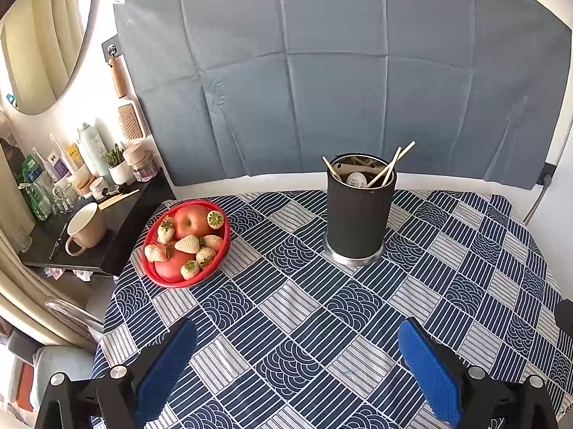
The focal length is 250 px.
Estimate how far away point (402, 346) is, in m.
0.105
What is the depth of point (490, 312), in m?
0.338
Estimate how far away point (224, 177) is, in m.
0.640
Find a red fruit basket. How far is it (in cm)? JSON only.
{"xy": [149, 266], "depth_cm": 39.7}
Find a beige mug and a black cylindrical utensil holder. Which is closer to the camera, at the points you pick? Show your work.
Beige mug: at (88, 228), depth ~ 39.8 cm
Black cylindrical utensil holder: at (357, 213), depth ~ 35.3 cm
Depths: 35.3 < 39.8
Closer: black cylindrical utensil holder
